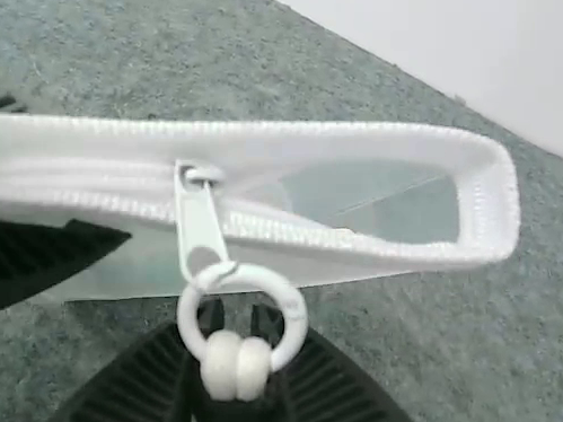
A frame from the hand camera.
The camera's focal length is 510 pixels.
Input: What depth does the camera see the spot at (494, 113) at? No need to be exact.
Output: It's roughly 54 cm from the lens.
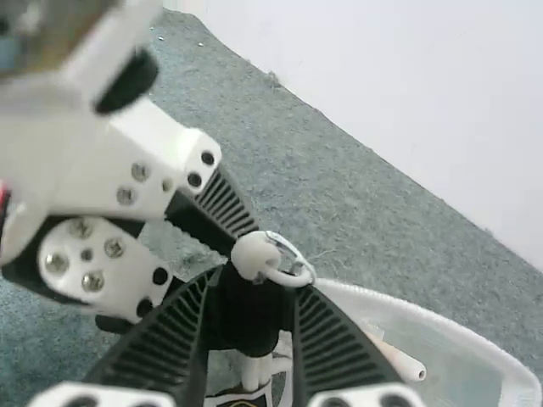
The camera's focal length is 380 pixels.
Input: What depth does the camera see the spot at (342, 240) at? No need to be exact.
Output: It's roughly 46 cm from the lens.
